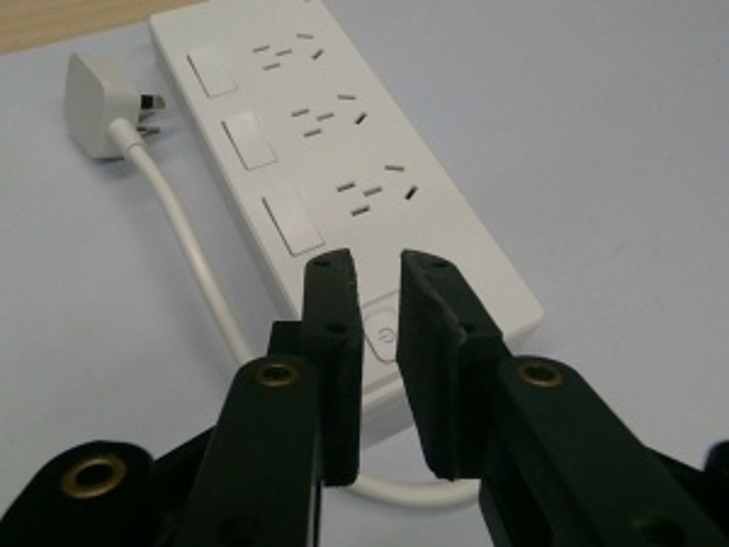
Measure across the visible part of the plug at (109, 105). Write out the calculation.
Real size: about 4.1 cm
Endpoints: (66, 105), (164, 105)
Size in the image = 164 - 66 = 98 px
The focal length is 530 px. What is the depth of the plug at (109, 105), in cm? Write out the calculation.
Depth = focal length * real size / size in the image = 530 * 4.1 / 98 = 22.2 cm
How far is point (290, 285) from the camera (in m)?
0.19
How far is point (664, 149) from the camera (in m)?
0.27
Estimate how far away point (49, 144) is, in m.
0.24
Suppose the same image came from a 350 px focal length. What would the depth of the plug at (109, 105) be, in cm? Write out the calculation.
Depth = focal length * real size / size in the image = 350 * 4.1 / 98 = 14.6 cm
